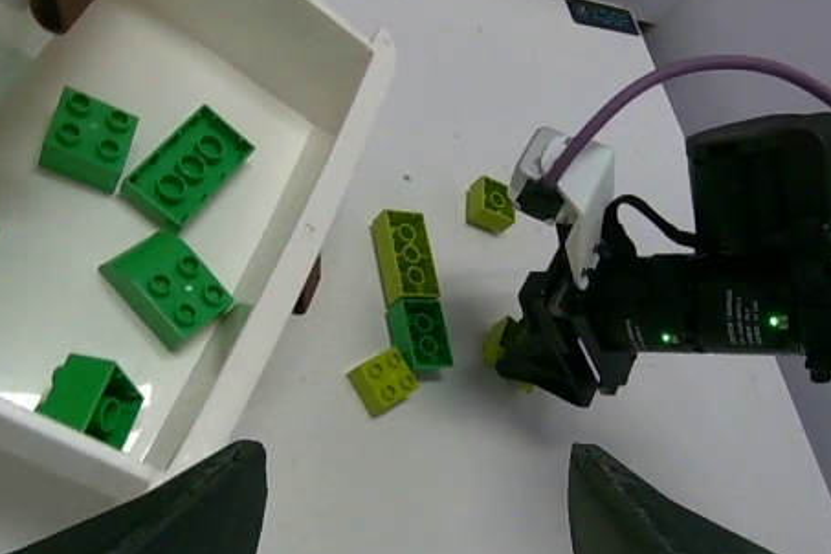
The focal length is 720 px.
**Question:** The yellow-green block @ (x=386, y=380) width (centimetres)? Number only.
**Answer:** 3.5

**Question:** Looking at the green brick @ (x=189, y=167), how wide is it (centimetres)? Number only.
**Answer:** 3.2

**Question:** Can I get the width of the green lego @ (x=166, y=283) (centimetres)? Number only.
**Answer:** 4.5

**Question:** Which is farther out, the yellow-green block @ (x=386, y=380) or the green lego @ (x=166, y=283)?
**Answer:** yellow-green block

